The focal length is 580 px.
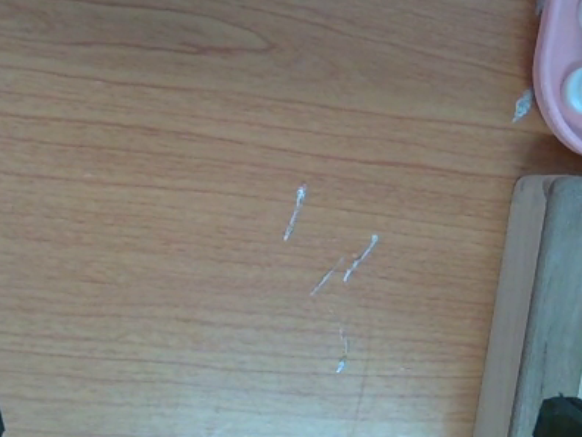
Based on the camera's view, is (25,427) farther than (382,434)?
No

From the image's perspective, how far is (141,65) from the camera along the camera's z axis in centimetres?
19.3

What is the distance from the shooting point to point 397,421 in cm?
22.1

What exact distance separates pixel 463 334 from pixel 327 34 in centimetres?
12.4

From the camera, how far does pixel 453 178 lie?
0.718ft

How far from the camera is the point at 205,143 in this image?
7.83 inches

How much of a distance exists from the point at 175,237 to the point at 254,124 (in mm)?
48

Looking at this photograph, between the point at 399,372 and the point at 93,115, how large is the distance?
0.145 meters

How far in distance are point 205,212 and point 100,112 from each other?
49 millimetres

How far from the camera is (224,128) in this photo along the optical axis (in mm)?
200

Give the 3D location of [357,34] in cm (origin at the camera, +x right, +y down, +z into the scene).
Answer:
(2.4, -6.6, 20.7)

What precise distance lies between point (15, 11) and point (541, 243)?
19.4cm

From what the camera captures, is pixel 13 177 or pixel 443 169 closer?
pixel 13 177

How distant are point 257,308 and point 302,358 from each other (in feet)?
0.083

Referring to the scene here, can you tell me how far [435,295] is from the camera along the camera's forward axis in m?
0.221

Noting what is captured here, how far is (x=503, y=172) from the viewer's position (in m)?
0.223

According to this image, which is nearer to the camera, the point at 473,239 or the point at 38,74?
the point at 38,74

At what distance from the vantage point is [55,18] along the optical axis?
186 mm

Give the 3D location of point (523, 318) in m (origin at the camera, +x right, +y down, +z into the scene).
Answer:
(0.083, 0.036, 0.207)

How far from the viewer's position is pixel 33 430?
0.193 metres

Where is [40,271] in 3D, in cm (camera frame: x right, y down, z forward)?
(-8.5, 1.8, 19.0)
